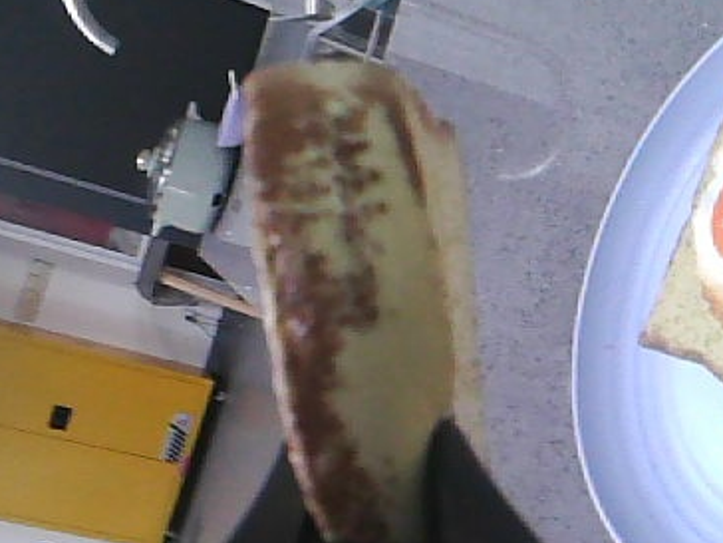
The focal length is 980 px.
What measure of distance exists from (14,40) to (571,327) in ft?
6.129

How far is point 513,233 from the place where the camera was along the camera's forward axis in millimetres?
615

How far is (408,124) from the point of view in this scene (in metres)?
0.101

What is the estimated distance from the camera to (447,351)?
102mm

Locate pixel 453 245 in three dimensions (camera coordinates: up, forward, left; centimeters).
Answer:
(0.3, 11.6, -1.1)

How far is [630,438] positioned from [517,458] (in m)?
0.125

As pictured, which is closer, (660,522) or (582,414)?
(660,522)

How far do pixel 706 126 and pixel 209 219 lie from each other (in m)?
1.688

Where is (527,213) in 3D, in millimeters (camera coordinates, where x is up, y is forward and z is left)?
(36, 605, -103)

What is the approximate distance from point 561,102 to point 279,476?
0.534 m

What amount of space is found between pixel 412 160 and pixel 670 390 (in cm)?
33.9

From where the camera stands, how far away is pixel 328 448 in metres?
0.094

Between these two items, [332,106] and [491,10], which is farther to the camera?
[491,10]

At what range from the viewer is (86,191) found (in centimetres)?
216.0

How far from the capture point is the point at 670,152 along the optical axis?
0.430 metres

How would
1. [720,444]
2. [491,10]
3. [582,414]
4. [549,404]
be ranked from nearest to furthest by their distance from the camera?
[720,444] → [582,414] → [549,404] → [491,10]

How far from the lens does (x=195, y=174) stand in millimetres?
1976

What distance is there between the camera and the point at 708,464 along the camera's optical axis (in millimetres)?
379

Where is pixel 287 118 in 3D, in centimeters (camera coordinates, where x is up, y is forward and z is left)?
(1.5, 9.7, 0.7)

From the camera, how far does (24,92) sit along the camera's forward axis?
2.106 metres

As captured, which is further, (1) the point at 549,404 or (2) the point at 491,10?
(2) the point at 491,10

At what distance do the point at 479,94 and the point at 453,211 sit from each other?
2.108 feet

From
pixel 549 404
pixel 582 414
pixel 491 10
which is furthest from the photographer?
pixel 491 10
